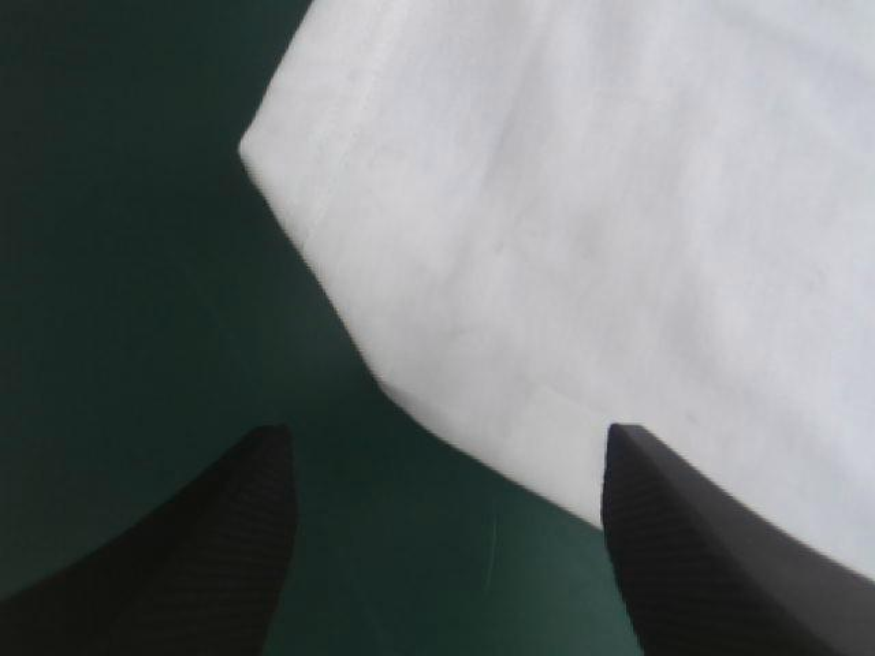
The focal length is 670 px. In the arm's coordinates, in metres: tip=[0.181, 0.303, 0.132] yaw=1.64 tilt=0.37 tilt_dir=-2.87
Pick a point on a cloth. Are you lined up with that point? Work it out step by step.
Cloth: pixel (576, 217)
Spot straight below the gripper: (454, 427)
Error right in the image ≈ 0.028 m
Error up in the image ≈ 0.051 m
Image right, in the arm's axes = (cos(yaw), sin(yaw)) = (cos(1.64), sin(1.64)) = (-0.069, 0.998)
Image up, in the arm's axes = (-sin(yaw), cos(yaw)) = (-0.998, -0.069)
Move = error right * image right + error up * image up = 0.028 * (-0.069, 0.998) + 0.051 * (-0.998, -0.069) = (-0.053, 0.024) m
Goal = tip + move = (0.181, 0.303) + (-0.053, 0.024) = (0.128, 0.327) m
Distance to move = sqrt((-0.053)^2 + 0.024^2) = 0.058 m
Lined up (within 0.02 m)? 0.058 >= 0.02, so no
